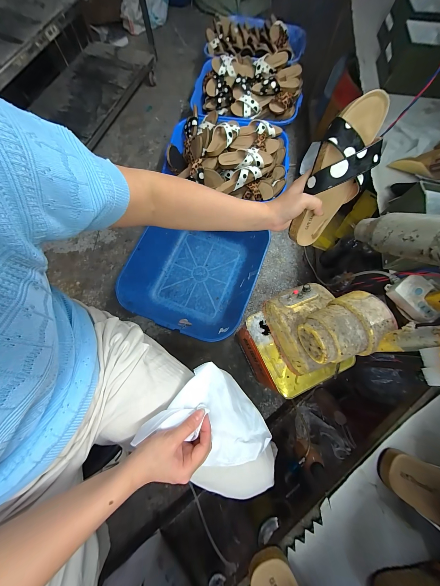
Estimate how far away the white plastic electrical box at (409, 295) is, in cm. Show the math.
Edges: (385, 287), (434, 287)
True size ≈ 10.7 cm
Size in pixels = 434 - 385 = 49 px
Focal length ≈ 200 px
Distance = focal length * true size / size in pixels = 200 * 10.7 / 49 = 43.7 cm
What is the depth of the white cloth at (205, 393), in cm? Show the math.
Edges: (212, 362), (133, 446)
True size ≈ 20.1 cm
Size in pixels = sqrt((212 - 133)^2 + (446 - 362)^2) = 115 px
Distance = focal length * true size / size in pixels = 200 * 20.1 / 115 = 35.0 cm
